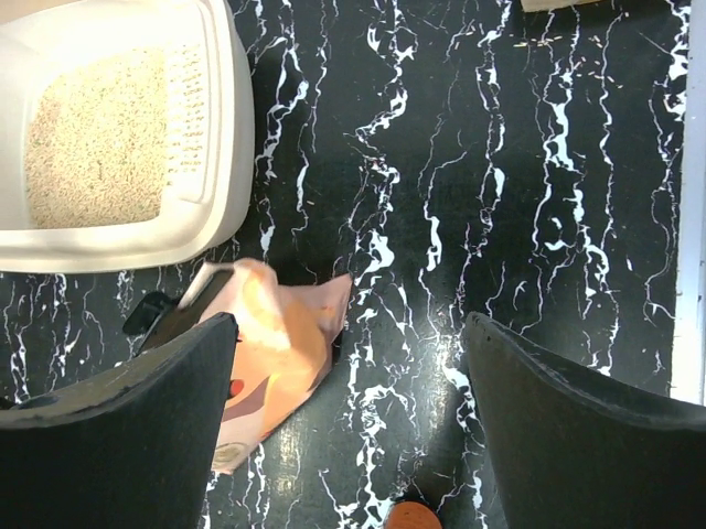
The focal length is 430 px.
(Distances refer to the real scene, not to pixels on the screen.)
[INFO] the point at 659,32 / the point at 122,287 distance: 0.605 m
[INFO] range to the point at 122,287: 0.513 m
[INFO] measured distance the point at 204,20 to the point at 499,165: 0.297 m
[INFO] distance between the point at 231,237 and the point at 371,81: 0.223 m
